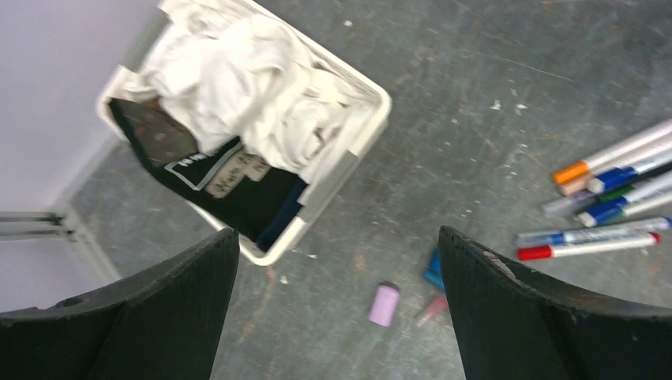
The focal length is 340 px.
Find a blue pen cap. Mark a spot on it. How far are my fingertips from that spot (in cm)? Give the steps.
Where the fingertips would meet: pixel (336, 233), depth ~ 14.9 cm
Blue pen cap: pixel (614, 178), depth ~ 32.0 cm
Ahead = object depth - fingertip depth = 32.0 - 14.9 = 17.1 cm
Right of the fingertips ~ 26.0 cm
Down from the fingertips ~ -3.0 cm
Straight-line distance = sqrt(ahead**2 + right**2 + down**2) = sqrt(17.1**2 + 26.0**2 + (-3.0)**2) = 31.3 cm
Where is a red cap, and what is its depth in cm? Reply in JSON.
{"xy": [537, 252], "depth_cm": 34.0}
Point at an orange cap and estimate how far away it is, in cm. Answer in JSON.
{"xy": [577, 169], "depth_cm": 33.8}
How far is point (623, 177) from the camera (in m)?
0.32
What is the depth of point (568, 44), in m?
0.36
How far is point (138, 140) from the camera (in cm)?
34.8
